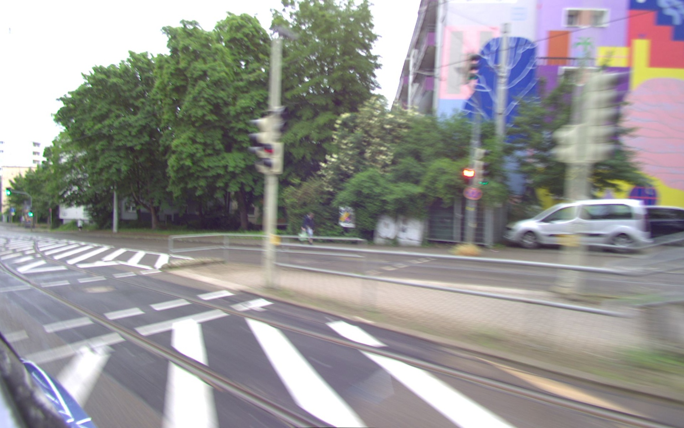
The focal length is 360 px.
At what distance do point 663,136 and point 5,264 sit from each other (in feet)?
90.6

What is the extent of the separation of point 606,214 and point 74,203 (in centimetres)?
5039

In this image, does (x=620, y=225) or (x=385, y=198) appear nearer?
(x=620, y=225)

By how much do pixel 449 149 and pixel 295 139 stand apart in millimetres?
11221

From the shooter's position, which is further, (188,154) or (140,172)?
(140,172)

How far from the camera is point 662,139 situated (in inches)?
674

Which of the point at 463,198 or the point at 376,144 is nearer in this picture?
the point at 463,198

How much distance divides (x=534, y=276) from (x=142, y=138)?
3101 cm

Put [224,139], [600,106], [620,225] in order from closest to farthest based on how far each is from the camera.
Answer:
1. [600,106]
2. [620,225]
3. [224,139]

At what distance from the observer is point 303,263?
412 inches

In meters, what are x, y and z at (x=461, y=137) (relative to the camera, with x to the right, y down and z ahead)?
(5.46, -3.21, 15.60)

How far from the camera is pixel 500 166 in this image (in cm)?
1455

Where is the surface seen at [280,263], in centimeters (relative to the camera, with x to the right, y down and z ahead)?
(-170, 147, 1069)

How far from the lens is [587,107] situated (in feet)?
19.1

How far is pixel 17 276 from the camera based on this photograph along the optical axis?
9.17 m

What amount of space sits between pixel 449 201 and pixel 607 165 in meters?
6.21

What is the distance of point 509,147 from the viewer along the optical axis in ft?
48.9

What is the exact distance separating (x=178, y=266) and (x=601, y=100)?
34.0ft

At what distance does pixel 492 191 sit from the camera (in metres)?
13.7

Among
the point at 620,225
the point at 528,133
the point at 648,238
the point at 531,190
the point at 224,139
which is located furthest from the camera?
the point at 224,139

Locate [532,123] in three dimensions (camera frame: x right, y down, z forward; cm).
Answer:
(802, -358, 1459)

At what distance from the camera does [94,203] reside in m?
42.3

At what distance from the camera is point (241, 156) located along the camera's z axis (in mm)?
25349
